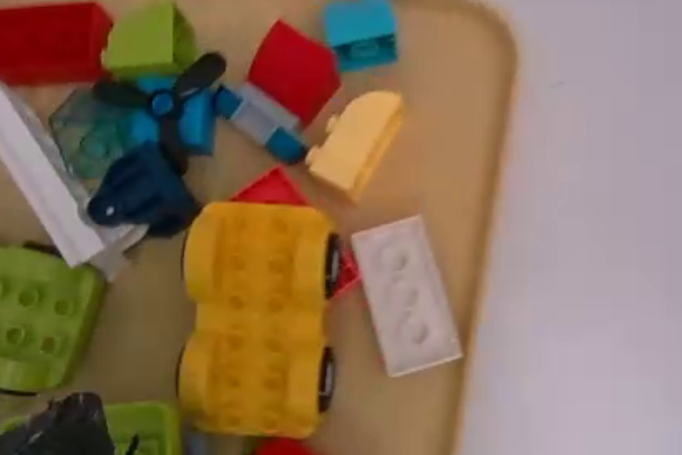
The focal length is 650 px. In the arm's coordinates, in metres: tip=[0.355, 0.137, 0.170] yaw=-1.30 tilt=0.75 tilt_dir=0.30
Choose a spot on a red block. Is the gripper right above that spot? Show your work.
Red block: pixel (35, 45)
Spot straight below the gripper: (430, 407)
Offset right in the image ≈ -0.181 m
Offset up in the image ≈ 0.162 m
Image right, in the arm's axes = (cos(yaw), sin(yaw)) = (cos(-1.30), sin(-1.30)) = (0.267, -0.964)
Image up, in the arm's axes = (-sin(yaw), cos(yaw)) = (0.964, 0.267)
Move = offset right × image right + offset up × image up = -0.181 × (0.267, -0.964) + 0.162 × (0.964, 0.267) = (0.108, 0.218) m
New position = tip + move = (0.355, 0.137) + (0.108, 0.218) = (0.463, 0.355) m
Length of the move = √(0.108² + 0.218²) = 0.243 m
Lined up (within 0.02 m)? 0.243 ≥ 0.02, so no
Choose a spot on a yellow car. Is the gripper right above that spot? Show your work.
Yellow car: pixel (256, 374)
Spot straight below the gripper: (430, 407)
Offset right in the image ≈ -0.071 m
Offset up in the image ≈ 0.014 m
Image right, in the arm's axes = (cos(yaw), sin(yaw)) = (cos(-1.30), sin(-1.30)) = (0.267, -0.964)
Image up, in the arm's axes = (-sin(yaw), cos(yaw)) = (0.964, 0.267)
Move = offset right × image right + offset up × image up = -0.071 × (0.267, -0.964) + 0.014 × (0.964, 0.267) = (-0.005, 0.072) m
New position = tip + move = (0.355, 0.137) + (-0.005, 0.072) = (0.350, 0.209) m
Length of the move = √((-0.005)² + 0.072²) = 0.072 m
Lined up (within 0.02 m)? 0.072 ≥ 0.02, so no
